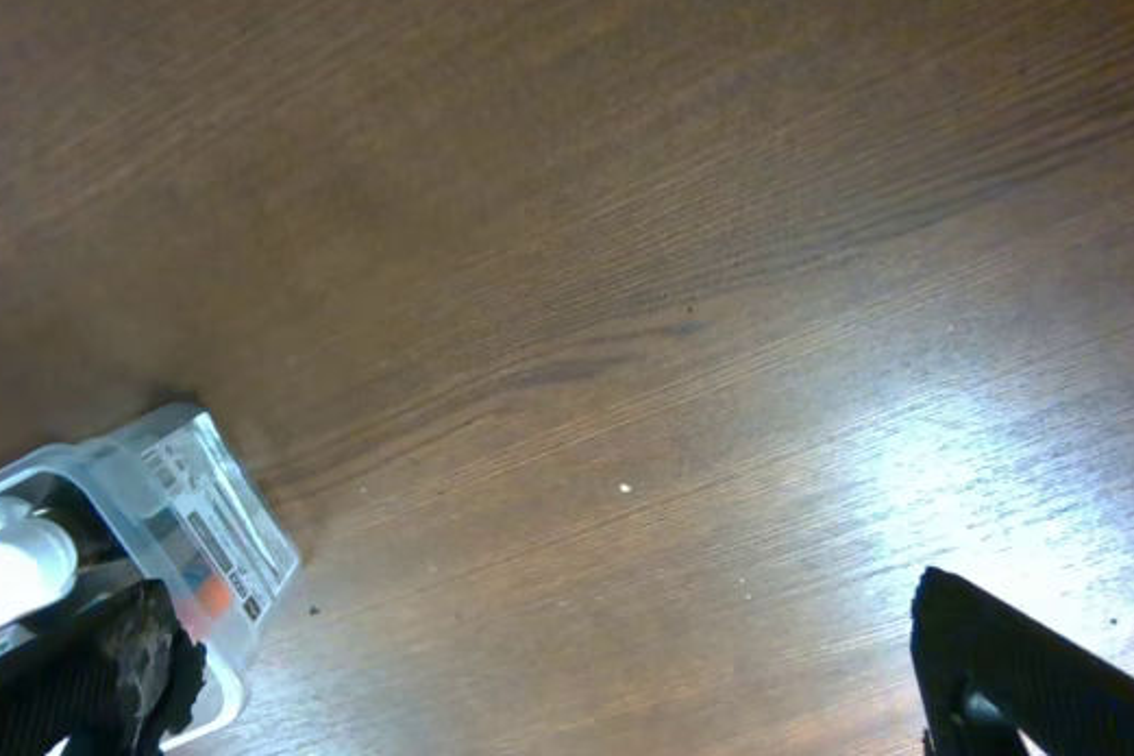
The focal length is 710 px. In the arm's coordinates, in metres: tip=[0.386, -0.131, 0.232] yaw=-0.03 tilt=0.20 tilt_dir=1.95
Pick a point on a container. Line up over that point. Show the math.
Container: at (164, 484)
Going straight down, the gripper lands at: (563, 311)
Offset right in the image ≈ -0.165 m
Offset up in the image ≈ -0.067 m
Image right, in the arm's axes = (cos(yaw), sin(yaw)) = (cos(-0.03), sin(-0.03)) = (1.000, -0.030)
Image up, in the arm's axes = (-sin(yaw), cos(yaw)) = (0.030, 1.000)
Move = offset right × image right + offset up × image up = -0.165 × (1.000, -0.030) + (-0.067) × (0.030, 1.000) = (-0.167, -0.062) m
Goal = tip + move = (0.386, -0.131) + (-0.167, -0.062) = (0.219, -0.193) m
Distance to move = √((-0.167)² + (-0.062)²) = 0.178 m
Already lined up (within 0.02 m)? 0.178 ≥ 0.02, so no
